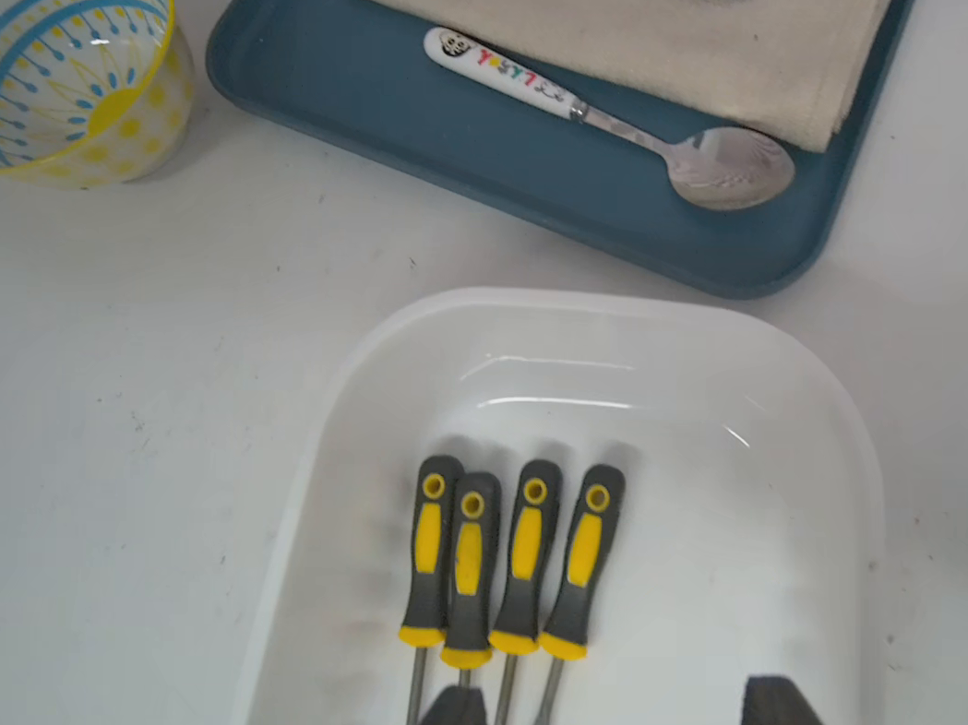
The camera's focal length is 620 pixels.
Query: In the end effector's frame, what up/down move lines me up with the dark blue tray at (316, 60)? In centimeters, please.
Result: up 7 cm
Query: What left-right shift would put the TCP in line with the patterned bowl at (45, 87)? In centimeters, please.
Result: left 28 cm
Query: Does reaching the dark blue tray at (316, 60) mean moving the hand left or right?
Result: left
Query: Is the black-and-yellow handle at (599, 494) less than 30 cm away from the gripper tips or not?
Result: yes
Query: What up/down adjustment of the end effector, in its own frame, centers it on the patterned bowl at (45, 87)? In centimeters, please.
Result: up 6 cm
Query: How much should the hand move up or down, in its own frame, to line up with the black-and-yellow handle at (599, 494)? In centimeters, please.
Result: down 6 cm
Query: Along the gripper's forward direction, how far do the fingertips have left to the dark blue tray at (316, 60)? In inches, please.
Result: roughly 11 in
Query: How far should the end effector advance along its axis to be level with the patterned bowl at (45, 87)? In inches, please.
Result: roughly 11 in
